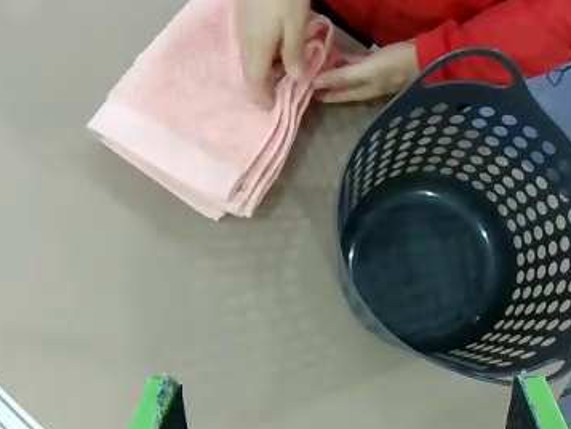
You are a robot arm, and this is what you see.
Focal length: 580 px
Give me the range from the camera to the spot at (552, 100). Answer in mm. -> 1728
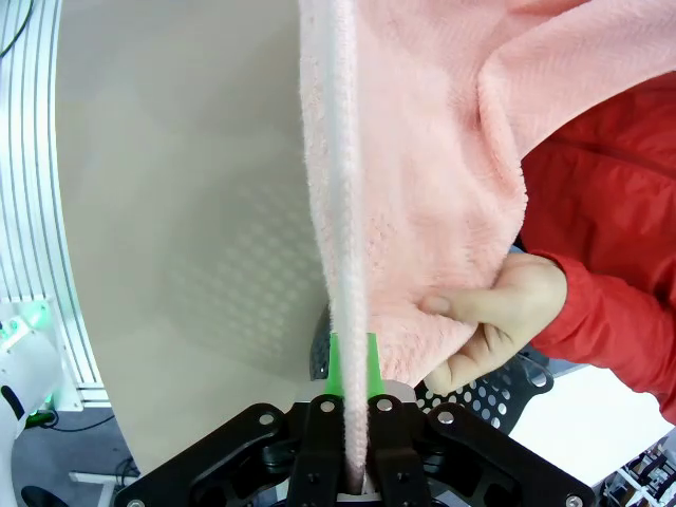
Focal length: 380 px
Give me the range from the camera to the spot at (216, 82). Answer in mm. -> 405
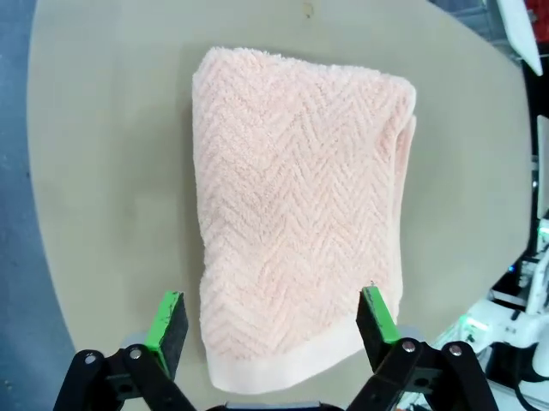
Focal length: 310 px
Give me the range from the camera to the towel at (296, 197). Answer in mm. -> 221
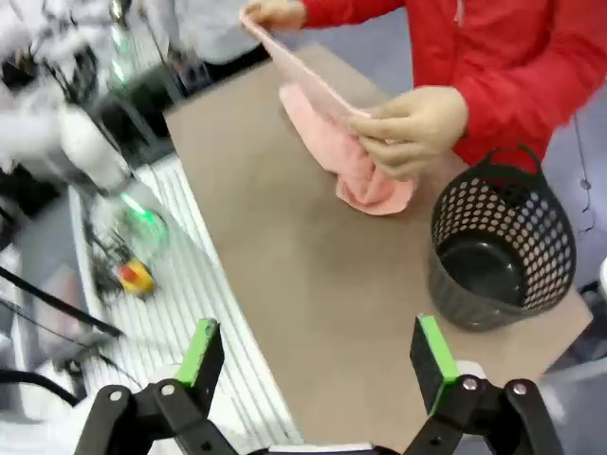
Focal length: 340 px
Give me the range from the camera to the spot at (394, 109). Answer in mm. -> 383
